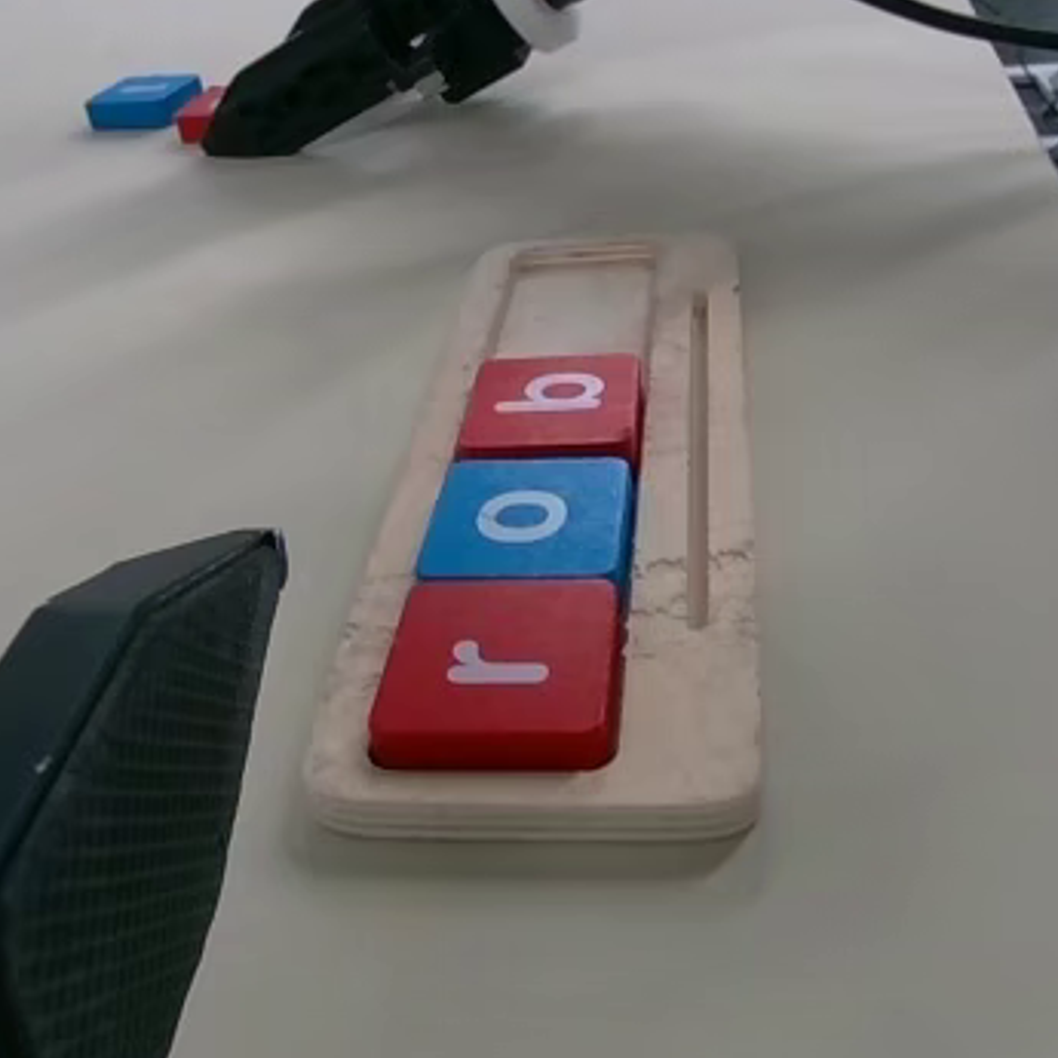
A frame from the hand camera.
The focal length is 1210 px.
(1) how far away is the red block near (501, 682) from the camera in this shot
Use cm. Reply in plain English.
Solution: Seen from the camera, the red block near (501, 682) lies at a depth of 16.3 cm.
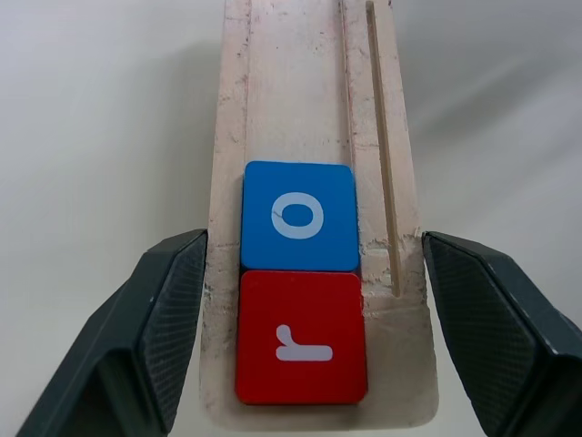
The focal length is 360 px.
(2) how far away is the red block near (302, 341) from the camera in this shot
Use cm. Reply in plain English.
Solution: Seen from the camera, the red block near (302, 341) lies at a depth of 8.6 cm.
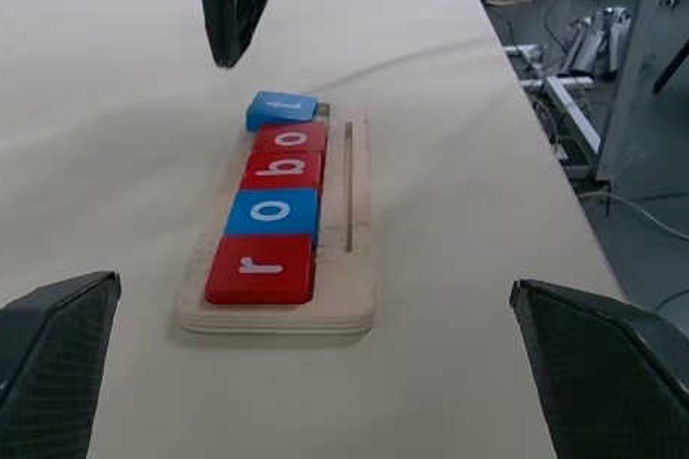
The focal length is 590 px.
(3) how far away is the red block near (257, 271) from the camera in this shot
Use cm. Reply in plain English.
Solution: Seen from the camera, the red block near (257, 271) lies at a depth of 18.3 cm.
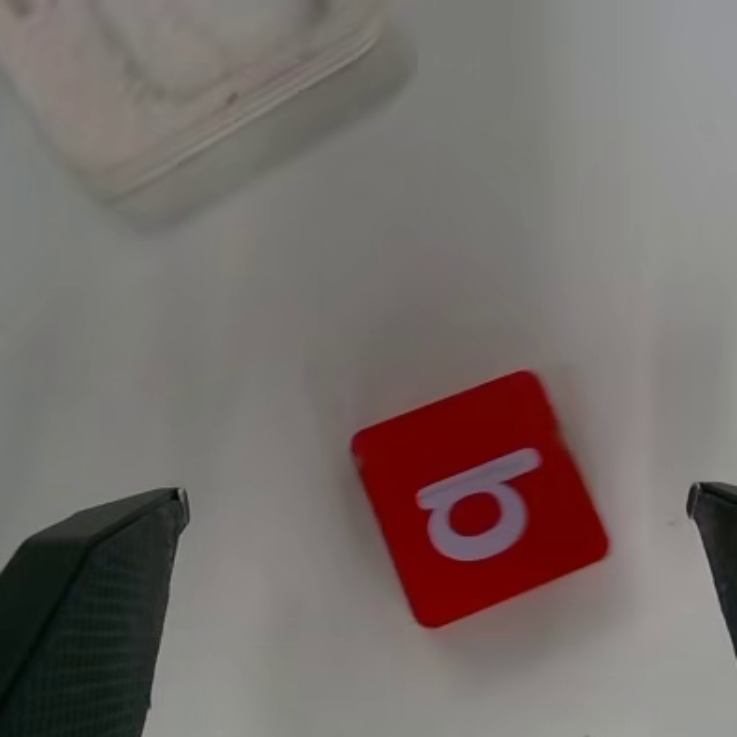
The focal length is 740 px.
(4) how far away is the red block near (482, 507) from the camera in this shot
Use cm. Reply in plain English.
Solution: Seen from the camera, the red block near (482, 507) lies at a depth of 11.2 cm.
